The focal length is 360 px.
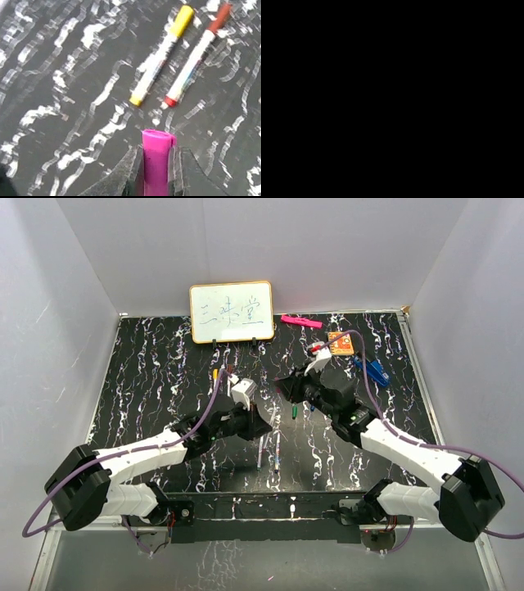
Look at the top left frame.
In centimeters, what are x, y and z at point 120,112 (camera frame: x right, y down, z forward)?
(-1.2, 1.8, 44.6)

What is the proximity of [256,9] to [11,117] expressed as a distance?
0.374 m

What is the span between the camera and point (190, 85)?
16.10 inches

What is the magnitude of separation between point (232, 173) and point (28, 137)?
0.966 feet

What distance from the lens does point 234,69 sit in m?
0.388

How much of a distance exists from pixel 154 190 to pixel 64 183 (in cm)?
31.1

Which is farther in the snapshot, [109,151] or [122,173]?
[109,151]

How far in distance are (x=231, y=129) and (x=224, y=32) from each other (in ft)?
0.409

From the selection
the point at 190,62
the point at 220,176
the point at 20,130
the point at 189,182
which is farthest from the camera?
the point at 20,130

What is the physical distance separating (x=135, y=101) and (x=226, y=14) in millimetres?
151

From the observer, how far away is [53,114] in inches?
19.90

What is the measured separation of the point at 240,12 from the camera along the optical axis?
418mm

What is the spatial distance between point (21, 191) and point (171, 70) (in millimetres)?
246

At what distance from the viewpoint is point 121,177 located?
4.12 inches

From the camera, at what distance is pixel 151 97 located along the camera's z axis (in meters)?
0.430

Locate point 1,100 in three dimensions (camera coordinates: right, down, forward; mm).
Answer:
(-197, 4, 579)

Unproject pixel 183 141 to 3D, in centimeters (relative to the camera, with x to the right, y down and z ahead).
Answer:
(5.8, 4.7, 38.2)

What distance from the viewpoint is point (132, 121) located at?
0.429 m

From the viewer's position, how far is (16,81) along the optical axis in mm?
582

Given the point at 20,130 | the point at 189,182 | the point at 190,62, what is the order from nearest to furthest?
the point at 189,182, the point at 190,62, the point at 20,130

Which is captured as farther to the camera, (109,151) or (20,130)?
(20,130)

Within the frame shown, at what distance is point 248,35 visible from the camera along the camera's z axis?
0.397m

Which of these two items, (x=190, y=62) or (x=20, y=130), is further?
(x=20, y=130)
